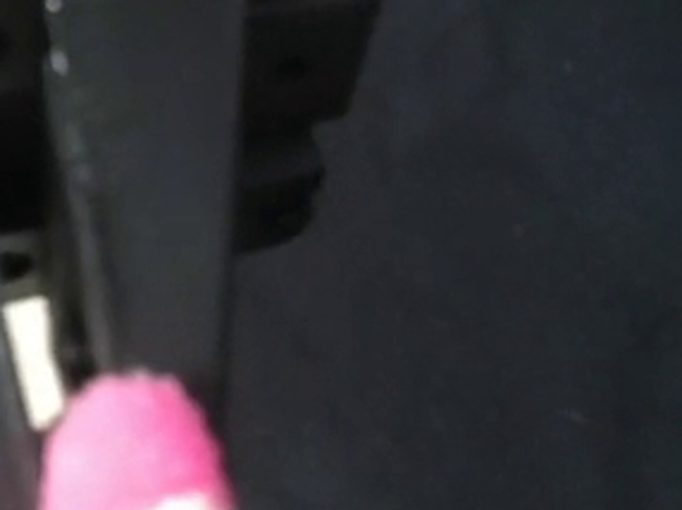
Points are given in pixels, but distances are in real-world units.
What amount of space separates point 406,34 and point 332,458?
122 millimetres

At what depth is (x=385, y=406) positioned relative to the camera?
0.293m

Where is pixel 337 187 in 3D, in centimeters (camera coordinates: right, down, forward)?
(-0.1, -1.9, 33.7)

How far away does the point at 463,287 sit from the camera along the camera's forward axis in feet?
0.950

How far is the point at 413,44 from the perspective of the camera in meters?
0.337

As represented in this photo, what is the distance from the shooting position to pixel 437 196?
0.307 metres

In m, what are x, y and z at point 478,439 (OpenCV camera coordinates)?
(0.030, 0.041, 0.269)

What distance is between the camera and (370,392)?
0.978ft

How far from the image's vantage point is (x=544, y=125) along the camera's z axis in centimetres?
29.1

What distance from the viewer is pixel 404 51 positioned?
13.33 inches

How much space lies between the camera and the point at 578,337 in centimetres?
26.1

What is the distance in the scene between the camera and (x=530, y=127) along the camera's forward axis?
0.293 meters

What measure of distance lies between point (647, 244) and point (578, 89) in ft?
0.160

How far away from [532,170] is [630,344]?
0.056m

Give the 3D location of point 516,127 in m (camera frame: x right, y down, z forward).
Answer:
(0.043, -0.031, 0.297)

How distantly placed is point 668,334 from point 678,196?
31mm

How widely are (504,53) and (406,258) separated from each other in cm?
5.9

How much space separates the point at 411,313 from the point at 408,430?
0.030 metres
